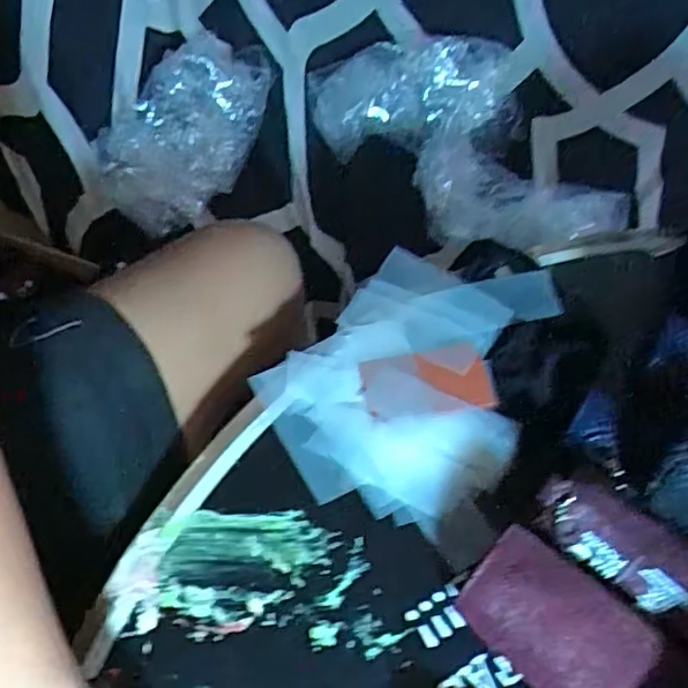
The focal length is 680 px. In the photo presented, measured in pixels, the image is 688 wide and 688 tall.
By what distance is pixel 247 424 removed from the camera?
1.487ft

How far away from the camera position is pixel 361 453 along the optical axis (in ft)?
1.445

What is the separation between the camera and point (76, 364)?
0.461 metres

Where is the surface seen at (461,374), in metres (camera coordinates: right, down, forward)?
(0.082, 0.021, 0.479)

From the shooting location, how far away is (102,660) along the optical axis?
36.6cm

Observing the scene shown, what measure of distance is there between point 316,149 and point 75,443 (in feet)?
2.252

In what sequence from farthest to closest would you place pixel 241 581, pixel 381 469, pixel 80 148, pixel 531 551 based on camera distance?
pixel 80 148
pixel 381 469
pixel 241 581
pixel 531 551

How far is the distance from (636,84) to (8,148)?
0.954m

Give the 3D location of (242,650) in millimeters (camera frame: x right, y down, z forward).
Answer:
(-56, 169, 374)

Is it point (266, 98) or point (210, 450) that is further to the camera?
point (266, 98)

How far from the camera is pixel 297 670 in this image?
0.369 meters

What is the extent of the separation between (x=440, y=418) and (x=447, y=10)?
2.908 feet

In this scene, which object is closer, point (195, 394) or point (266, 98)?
point (195, 394)

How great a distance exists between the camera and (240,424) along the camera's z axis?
45.4 centimetres

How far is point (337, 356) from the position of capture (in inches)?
18.95

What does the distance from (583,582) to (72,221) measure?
82.9 centimetres

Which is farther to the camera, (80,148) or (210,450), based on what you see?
(80,148)

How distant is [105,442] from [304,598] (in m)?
0.172

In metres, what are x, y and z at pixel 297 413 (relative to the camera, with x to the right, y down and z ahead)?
(-0.032, 0.047, 0.459)

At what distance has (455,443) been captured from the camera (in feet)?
1.464

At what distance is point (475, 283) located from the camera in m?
0.507

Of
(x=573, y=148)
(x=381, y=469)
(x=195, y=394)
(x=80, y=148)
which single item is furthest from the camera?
(x=573, y=148)

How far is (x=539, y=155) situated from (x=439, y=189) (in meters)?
0.220
